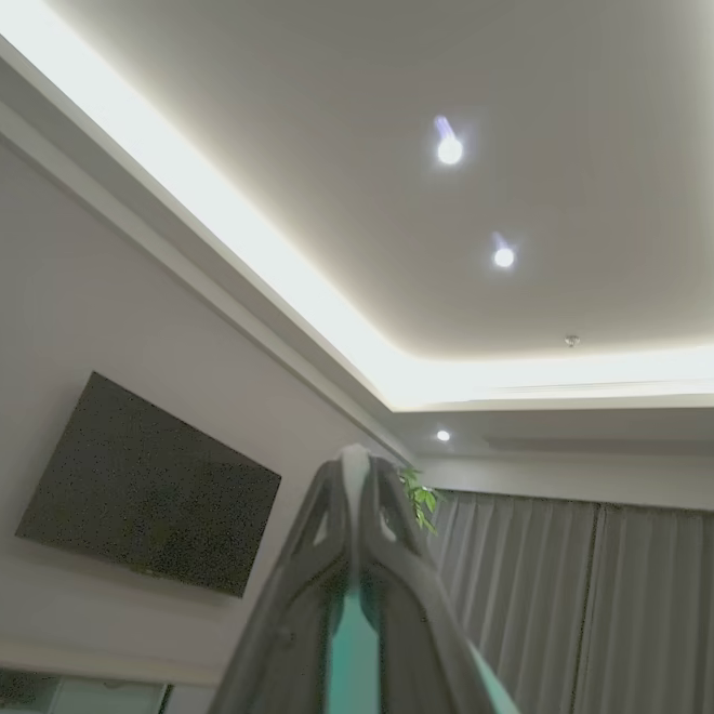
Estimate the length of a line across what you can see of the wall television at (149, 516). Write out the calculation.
Actual span ≈ 67.9 cm
Edges: (126, 567), (192, 427)
Span in the image = √((192 - 126)² + (567 - 427)²) = 155 px
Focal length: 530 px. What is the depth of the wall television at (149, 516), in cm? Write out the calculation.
Depth = focal length · actual span / span in the image = 530 · 67.9 / 155 = 232.2 cm
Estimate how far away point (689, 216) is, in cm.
186.7
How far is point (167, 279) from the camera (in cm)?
252.7
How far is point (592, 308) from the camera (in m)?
2.475
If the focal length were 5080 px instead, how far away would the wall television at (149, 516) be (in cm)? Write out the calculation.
Depth = focal length · actual span / span in the image = 5080 · 67.9 / 155 = 2225.4 cm
